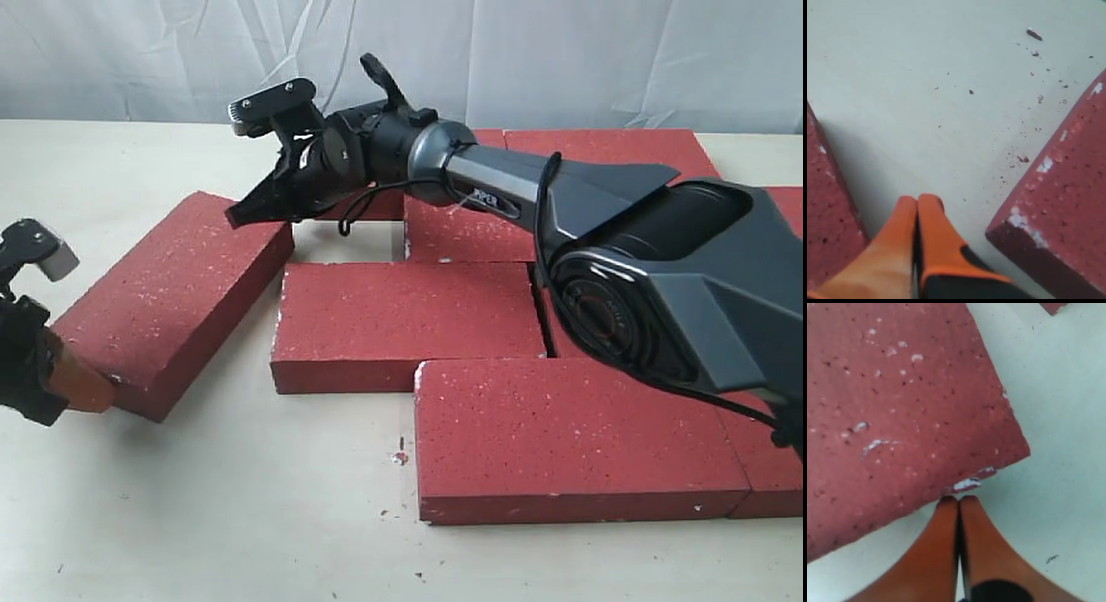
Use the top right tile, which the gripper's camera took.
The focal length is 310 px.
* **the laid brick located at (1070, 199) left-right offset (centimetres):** 5.8 to the right
